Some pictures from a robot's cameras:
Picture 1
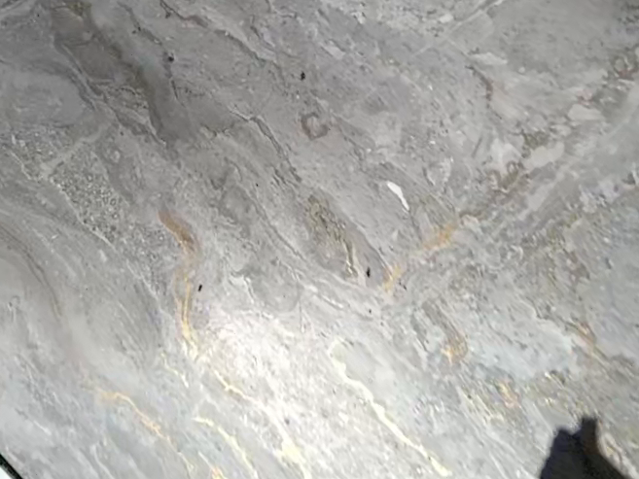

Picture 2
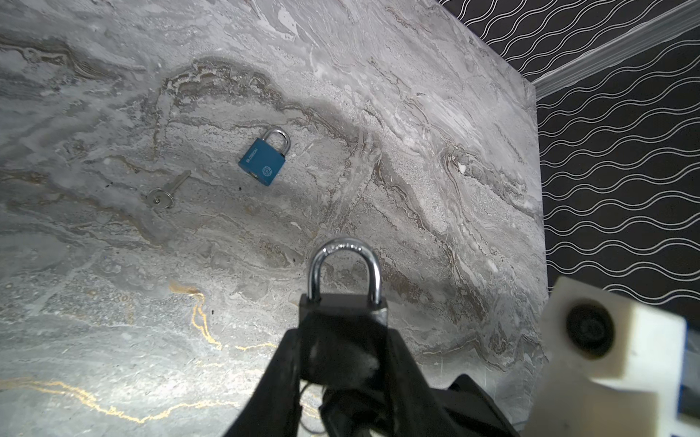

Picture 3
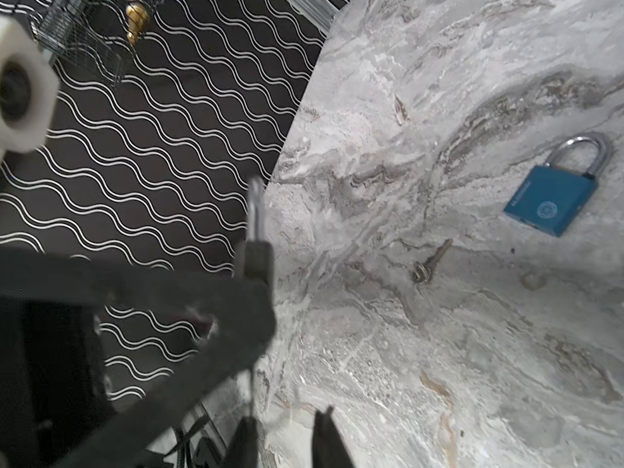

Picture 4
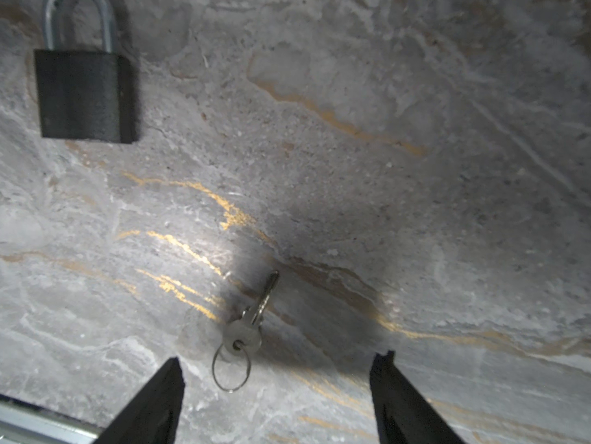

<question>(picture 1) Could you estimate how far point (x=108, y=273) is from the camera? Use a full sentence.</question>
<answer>The camera is separated from point (x=108, y=273) by 36.0 cm.</answer>
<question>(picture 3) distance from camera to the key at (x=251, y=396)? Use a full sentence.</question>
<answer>Along the camera's viewing axis, the key at (x=251, y=396) is 41.7 cm out.</answer>
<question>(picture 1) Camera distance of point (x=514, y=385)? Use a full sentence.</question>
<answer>The distance between the lens and point (x=514, y=385) is 30.0 cm.</answer>
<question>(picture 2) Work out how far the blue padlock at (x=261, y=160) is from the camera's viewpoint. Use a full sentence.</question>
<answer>The blue padlock at (x=261, y=160) appears at a camera distance of 26.1 cm.</answer>
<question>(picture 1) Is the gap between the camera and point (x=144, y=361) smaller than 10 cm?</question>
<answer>no</answer>
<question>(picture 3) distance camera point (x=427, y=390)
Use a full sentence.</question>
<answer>The depth of point (x=427, y=390) is 25.6 cm.</answer>
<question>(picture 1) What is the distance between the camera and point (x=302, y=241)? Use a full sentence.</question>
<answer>The range from the camera to point (x=302, y=241) is 32.4 cm.</answer>
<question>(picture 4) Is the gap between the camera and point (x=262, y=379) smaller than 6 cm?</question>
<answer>no</answer>
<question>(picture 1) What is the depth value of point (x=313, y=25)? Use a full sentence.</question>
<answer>The z-distance from the camera to point (x=313, y=25) is 31.3 cm.</answer>
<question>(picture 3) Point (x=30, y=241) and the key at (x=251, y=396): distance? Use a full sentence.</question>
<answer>The real-world distance between point (x=30, y=241) and the key at (x=251, y=396) is approximately 39.6 cm.</answer>
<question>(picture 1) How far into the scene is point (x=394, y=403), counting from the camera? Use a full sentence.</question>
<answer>Along the camera's viewing axis, point (x=394, y=403) is 31.7 cm out.</answer>
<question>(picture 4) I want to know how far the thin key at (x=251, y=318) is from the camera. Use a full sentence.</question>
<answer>The camera is separated from the thin key at (x=251, y=318) by 11.5 cm.</answer>
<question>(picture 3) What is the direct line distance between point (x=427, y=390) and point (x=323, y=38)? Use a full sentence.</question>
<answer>The segment joining point (x=427, y=390) and point (x=323, y=38) has a length of 73.0 cm.</answer>
